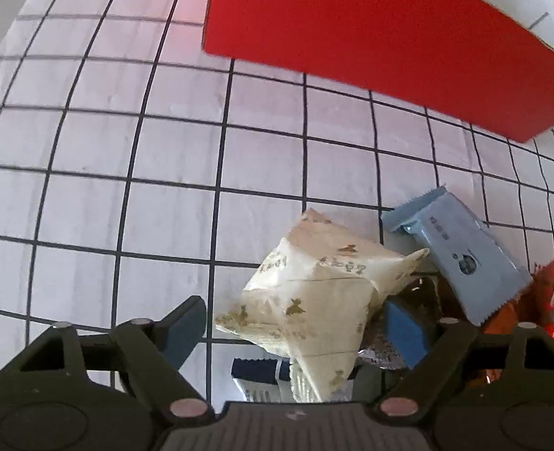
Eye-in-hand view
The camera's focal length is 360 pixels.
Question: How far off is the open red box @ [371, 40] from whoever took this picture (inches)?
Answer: About 6.9 inches.

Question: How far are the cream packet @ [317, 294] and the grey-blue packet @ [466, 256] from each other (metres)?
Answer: About 0.095 metres.

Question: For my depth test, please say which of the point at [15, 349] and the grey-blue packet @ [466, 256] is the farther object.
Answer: The grey-blue packet @ [466, 256].

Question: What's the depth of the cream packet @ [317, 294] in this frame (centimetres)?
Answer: About 13.5 centimetres.

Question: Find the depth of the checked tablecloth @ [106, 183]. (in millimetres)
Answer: About 169 millimetres.

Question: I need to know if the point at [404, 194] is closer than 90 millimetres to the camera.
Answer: No.

